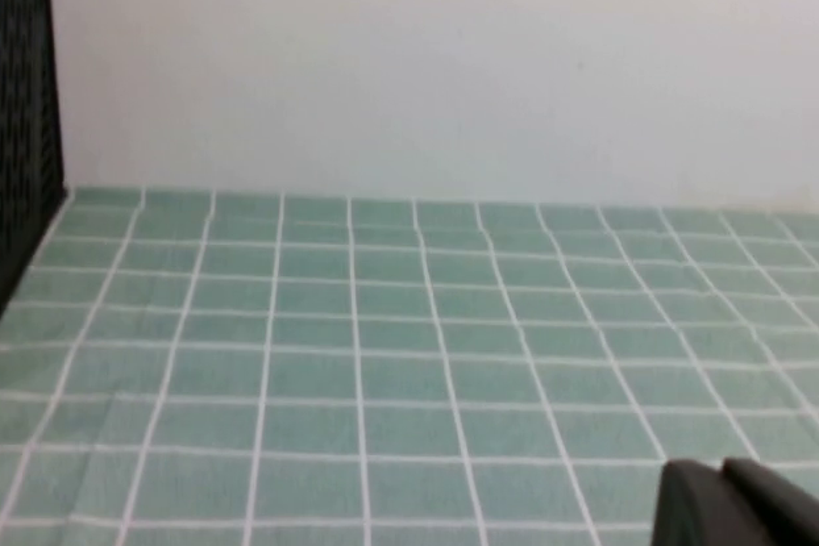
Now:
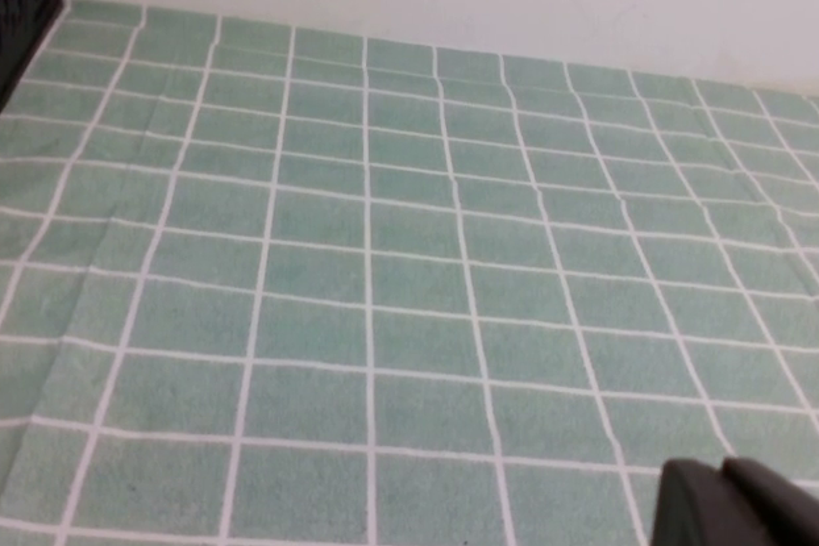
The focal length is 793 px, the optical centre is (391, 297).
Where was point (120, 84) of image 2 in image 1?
[122, 264]
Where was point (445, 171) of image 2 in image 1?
[430, 317]
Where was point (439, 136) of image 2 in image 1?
[422, 284]
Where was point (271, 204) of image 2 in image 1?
[266, 365]
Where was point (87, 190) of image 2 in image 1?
[92, 368]
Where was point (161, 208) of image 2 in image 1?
[162, 380]
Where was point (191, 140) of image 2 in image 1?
[189, 310]
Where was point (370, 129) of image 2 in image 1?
[357, 284]
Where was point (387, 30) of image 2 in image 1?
[368, 190]
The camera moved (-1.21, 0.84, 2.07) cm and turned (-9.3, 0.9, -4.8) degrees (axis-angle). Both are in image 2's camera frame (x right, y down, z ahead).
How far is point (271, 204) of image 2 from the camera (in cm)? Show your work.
In image 1: (266, 365)
Lens distortion: small
With the camera's turn undone = (266, 365) rotated by (9.3, -0.9, 4.8) degrees = (253, 225)
Shift in y = 225 − 204 = 21 px
Pixels from centre = 225 − 297 = -72 px
Depth = (focal length × move down − pixels from centre × move ahead) ÷ shift = (793 × 0.84 − (-72) × 2.07) ÷ 21 = (666.12 − (-149.04)) ÷ 21 = 815.16 ÷ 21 = 38.8 cm
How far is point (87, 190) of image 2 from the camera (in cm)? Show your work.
In image 1: (92, 368)
Lens distortion: small
With the camera's turn undone = (92, 368) rotated by (9.3, -0.9, 4.8) degrees = (78, 213)
Shift in y = 213 − 190 = 23 px
Pixels from centre = 213 − 297 = -84 px
Depth = (focal length × move down − pixels from centre × move ahead) ÷ shift = (793 × 0.84 − (-84) × 2.07) ÷ 23 = (666.12 − (-173.88)) ÷ 23 = 840 ÷ 23 = 36.5 cm
